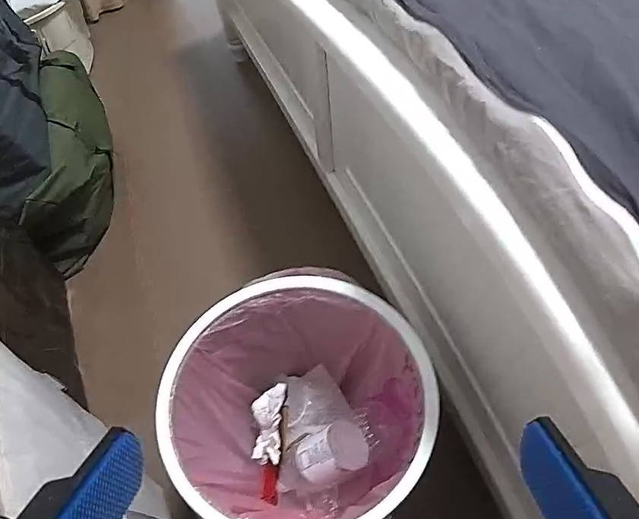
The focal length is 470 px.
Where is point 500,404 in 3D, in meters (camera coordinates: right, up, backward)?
(0.173, -0.136, -0.408)

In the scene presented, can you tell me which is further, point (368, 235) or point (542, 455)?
point (368, 235)

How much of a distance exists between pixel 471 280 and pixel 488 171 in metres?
0.14

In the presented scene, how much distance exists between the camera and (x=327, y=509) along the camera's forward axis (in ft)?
1.67

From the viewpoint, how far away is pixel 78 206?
31.16 inches

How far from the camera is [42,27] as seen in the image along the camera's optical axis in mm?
1048

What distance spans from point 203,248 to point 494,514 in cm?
67.4

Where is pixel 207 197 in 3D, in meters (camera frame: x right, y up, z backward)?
(-0.228, 0.128, -0.934)

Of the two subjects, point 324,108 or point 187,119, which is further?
point 187,119

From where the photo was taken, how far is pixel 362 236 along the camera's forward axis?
0.64m

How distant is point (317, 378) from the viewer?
57.9 centimetres

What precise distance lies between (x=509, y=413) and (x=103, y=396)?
633 millimetres

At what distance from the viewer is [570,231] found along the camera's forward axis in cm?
21.8

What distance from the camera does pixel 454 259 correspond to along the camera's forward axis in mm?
407

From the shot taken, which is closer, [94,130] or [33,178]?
[33,178]

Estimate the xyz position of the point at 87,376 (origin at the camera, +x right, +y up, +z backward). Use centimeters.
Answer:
(-40.8, -19.6, -72.9)

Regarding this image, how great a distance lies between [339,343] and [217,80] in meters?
0.94

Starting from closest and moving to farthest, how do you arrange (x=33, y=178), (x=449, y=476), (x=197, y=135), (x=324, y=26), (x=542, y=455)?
(x=542, y=455)
(x=324, y=26)
(x=449, y=476)
(x=33, y=178)
(x=197, y=135)

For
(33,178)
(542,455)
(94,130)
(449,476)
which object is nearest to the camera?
(542,455)

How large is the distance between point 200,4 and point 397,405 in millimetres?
1653

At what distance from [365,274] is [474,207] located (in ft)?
1.74

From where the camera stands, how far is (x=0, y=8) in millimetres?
702

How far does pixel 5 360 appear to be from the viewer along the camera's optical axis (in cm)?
34.3
